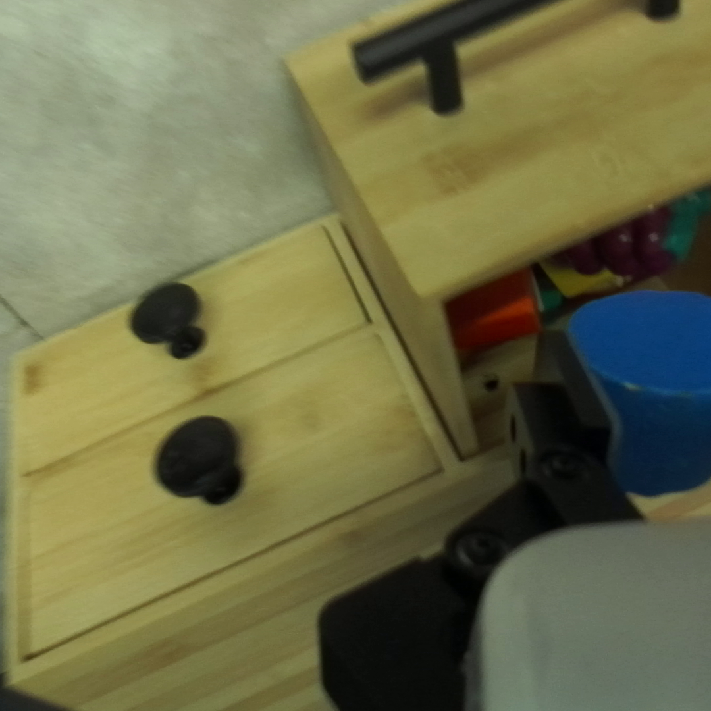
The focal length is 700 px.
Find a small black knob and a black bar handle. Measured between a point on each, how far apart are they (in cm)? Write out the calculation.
Small black knob: pixel (162, 319), depth ~ 28.6 cm
Black bar handle: pixel (422, 40), depth ~ 20.2 cm
Difference across the image ~ 12.5 cm
Depth difference = 28.6 - 20.2 = 8.4 cm
Straight-line distance = sqrt(difference across the image**2 + depth difference**2) = sqrt(12.5**2 + 8.4**2) = 15.1 cm
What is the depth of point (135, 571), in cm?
24.4
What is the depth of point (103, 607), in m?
0.238
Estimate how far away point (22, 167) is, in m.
0.279
